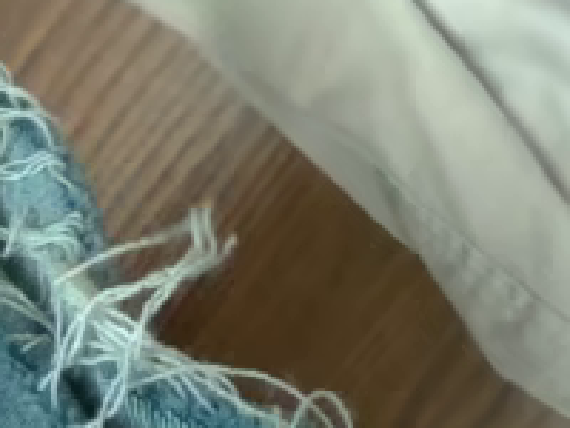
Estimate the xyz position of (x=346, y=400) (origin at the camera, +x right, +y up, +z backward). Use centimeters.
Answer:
(1.8, -5.7, -28.3)

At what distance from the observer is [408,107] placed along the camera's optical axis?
234mm

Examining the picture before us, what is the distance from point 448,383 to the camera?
275 millimetres

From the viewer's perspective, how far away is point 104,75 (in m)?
0.293

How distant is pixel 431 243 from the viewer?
0.243m

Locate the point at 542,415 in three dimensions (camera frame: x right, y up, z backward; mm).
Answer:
(74, -58, -269)

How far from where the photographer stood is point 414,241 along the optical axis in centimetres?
24.9

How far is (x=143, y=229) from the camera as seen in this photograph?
0.295 m

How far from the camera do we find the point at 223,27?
0.254m

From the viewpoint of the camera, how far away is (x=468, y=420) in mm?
274

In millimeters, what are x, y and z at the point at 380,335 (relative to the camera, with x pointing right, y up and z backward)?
(28, -37, -279)

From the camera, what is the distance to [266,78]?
25.7 centimetres
